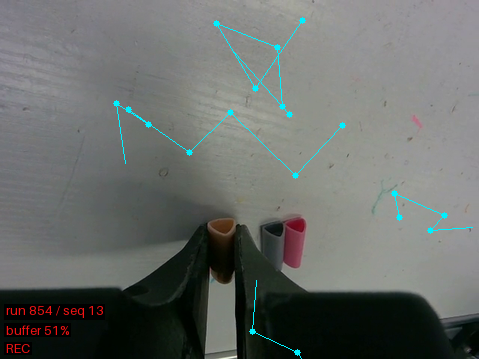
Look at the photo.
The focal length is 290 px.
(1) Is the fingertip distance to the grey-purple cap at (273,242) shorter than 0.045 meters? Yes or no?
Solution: yes
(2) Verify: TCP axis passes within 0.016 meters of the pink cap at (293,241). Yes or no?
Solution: no
